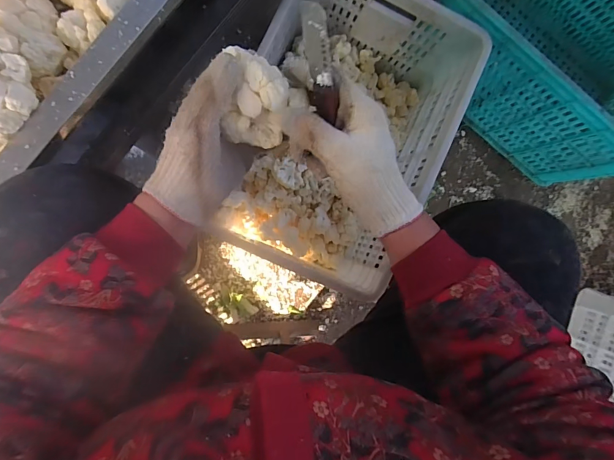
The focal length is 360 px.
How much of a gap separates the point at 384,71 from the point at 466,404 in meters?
0.698

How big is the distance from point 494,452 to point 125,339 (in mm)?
274

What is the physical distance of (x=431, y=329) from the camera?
33.3cm

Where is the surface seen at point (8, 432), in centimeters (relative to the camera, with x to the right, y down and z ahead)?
(-18.5, 12.5, 21.5)

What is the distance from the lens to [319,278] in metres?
0.613

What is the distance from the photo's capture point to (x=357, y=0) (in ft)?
2.135

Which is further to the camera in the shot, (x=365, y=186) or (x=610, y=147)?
(x=610, y=147)

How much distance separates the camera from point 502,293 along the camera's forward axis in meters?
0.317

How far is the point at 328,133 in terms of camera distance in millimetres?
305

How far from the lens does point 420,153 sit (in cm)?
69.1

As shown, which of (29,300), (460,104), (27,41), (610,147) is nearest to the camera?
(29,300)

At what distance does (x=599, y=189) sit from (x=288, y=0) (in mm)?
924

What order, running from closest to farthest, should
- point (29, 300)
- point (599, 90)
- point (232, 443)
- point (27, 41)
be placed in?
point (232, 443), point (29, 300), point (27, 41), point (599, 90)

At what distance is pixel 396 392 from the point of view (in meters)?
0.256

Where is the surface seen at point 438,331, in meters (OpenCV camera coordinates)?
(0.114, 0.089, 0.329)

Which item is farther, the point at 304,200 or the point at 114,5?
the point at 304,200

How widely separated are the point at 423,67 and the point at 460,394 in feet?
2.255

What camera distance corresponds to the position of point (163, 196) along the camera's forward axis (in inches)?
12.01

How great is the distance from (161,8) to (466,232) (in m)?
0.421

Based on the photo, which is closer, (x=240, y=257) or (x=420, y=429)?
(x=420, y=429)

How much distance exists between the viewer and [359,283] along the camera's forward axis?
0.677m

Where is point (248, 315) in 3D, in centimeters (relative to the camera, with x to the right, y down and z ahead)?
(-13.7, 19.7, 82.5)

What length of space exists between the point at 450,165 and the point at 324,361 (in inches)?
26.57
